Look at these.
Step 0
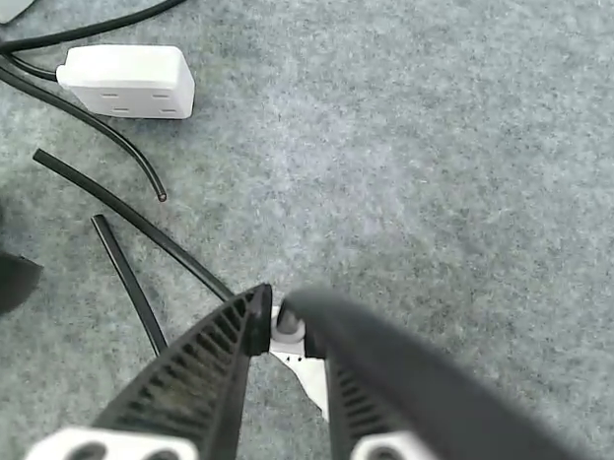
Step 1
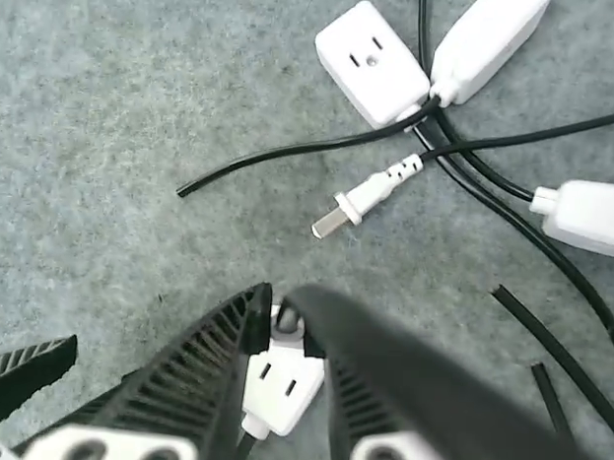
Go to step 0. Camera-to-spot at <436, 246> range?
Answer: 8.2in.
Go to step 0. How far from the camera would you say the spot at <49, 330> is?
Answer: 7.4in.
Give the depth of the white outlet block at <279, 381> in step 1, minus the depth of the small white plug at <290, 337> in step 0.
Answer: 2.7in.
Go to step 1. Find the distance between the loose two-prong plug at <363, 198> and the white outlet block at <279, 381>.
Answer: 3.5in.
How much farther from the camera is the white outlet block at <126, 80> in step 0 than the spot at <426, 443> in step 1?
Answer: 4.5in.
